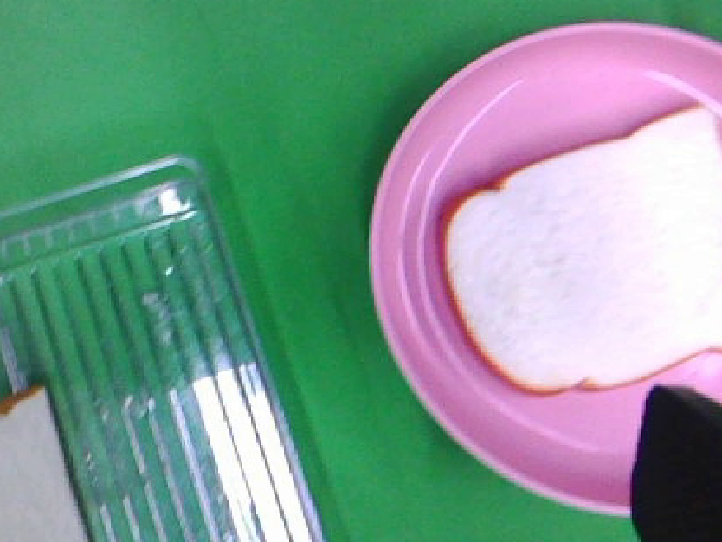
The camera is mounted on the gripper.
**Which side should the pink plate at [568, 87] be moved toward, right or left in this photo, to come in line with the gripper?**
left

**Looking across the image horizontally, which side of the bread slice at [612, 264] are the gripper fingers on?**
left

**To bring the bread slice over to the pink plate at [568, 87], does the robot need to move it down or up in the image?**
up

